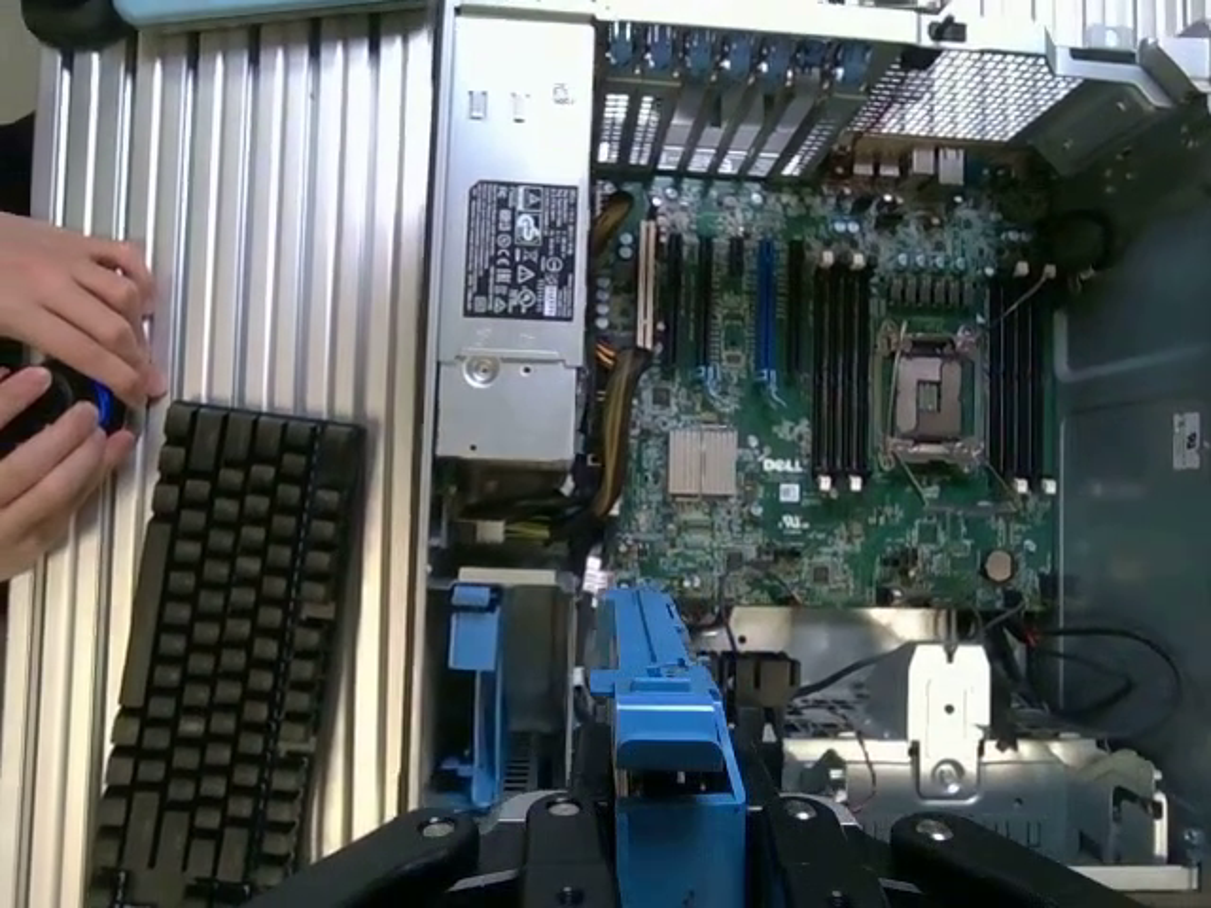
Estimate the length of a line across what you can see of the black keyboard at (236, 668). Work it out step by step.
Real size: about 11.9 cm
Edge pixels: (130, 650), (324, 683)
Size in the image = sqrt((324 - 130)^2 + (683 - 650)^2) = 197 px
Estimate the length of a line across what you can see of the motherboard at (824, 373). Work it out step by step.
Real size: about 28.8 cm
Edge pixels: (824, 182), (824, 606)
Size in the image = 606 - 182 = 424 px
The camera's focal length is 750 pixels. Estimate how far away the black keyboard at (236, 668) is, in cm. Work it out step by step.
Depth = focal length * real size / size in the image = 750 * 11.9 / 197 = 45.3 cm
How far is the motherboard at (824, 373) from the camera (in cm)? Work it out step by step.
Depth = focal length * real size / size in the image = 750 * 28.8 / 424 = 50.9 cm
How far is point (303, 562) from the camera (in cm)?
46.4
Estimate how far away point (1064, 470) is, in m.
0.503
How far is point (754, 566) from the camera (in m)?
0.491
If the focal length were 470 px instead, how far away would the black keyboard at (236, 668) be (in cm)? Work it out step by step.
Depth = focal length * real size / size in the image = 470 * 11.9 / 197 = 28.4 cm
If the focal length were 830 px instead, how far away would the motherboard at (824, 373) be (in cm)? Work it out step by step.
Depth = focal length * real size / size in the image = 830 * 28.8 / 424 = 56.4 cm
